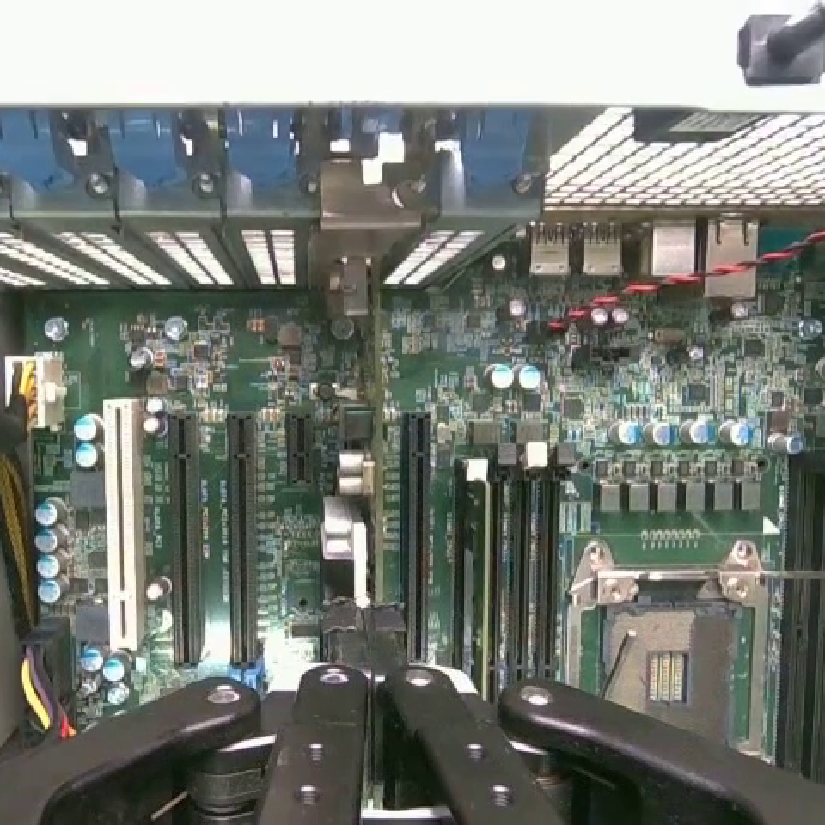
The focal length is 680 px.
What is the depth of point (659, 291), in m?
0.238
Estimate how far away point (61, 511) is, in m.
0.237
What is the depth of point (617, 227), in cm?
22.4
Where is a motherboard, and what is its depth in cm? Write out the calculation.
Location: (561, 497)
Opposite edges: (36, 500), (785, 496)
Size in pixels = √((785 - 36)² + (500 - 496)²) = 749 px
True size ≈ 27.3 cm
Depth = focal length × true size / size in pixels = 680 × 27.3 / 749 = 24.8 cm
